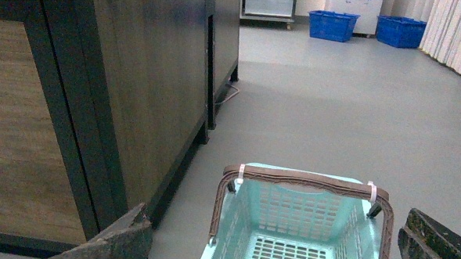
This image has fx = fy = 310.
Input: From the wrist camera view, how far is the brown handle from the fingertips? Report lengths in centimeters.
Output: 40.2 centimetres
